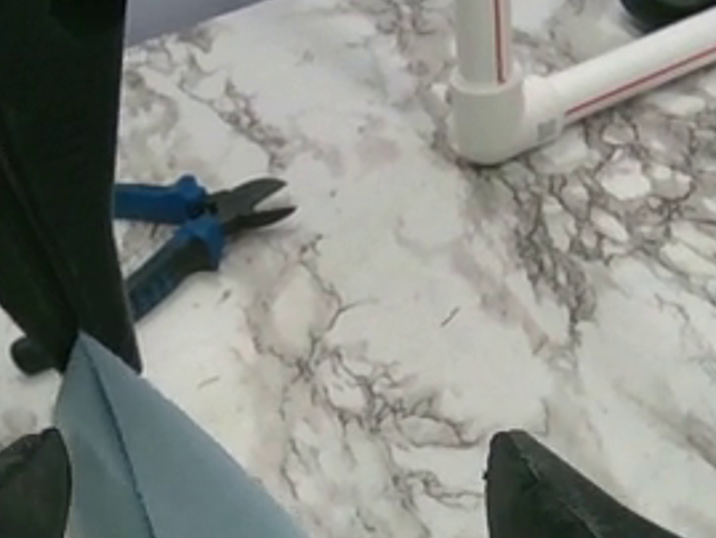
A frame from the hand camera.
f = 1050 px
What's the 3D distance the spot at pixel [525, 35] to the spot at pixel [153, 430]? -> Roughly 49.5 cm.
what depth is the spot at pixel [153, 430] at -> Roughly 15.6 cm.
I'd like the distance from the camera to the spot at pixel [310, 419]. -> Roughly 41.3 cm.
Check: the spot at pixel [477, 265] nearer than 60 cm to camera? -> Yes.
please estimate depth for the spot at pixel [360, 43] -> Roughly 63.1 cm.
